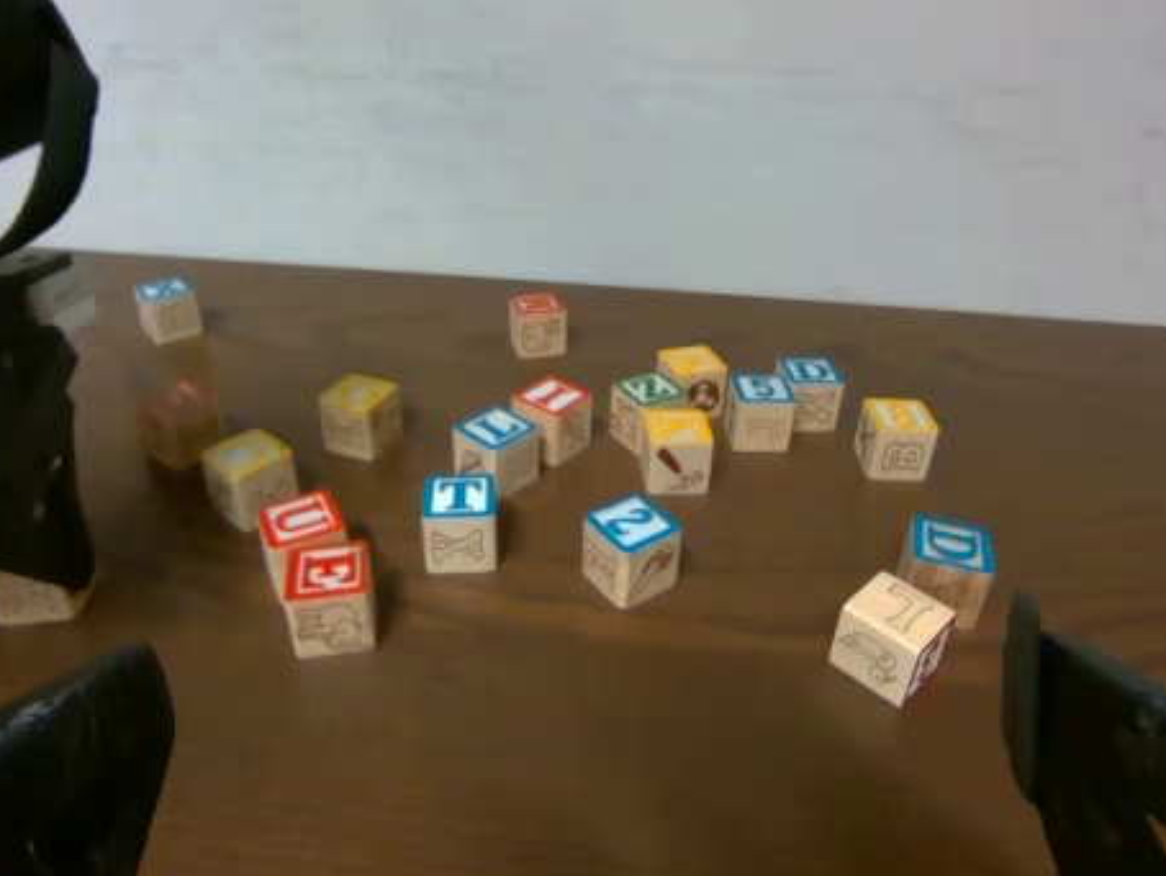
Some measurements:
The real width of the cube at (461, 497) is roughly 3.0 centimetres.
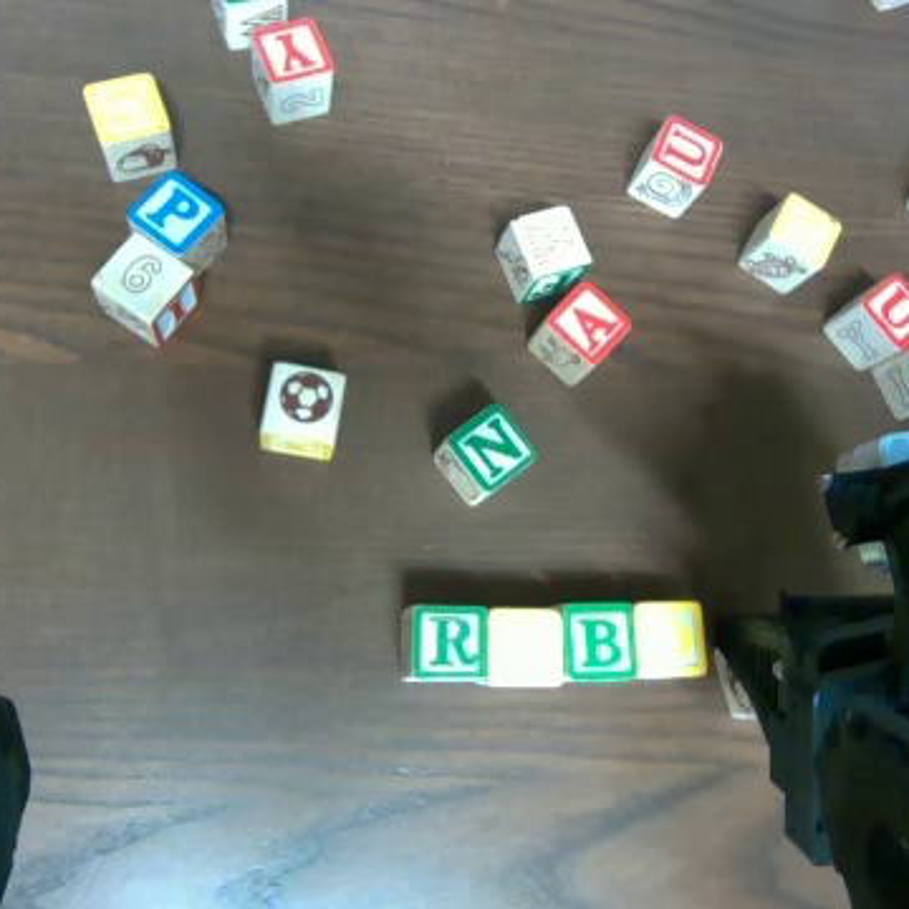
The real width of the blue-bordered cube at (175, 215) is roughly 3.8 centimetres.
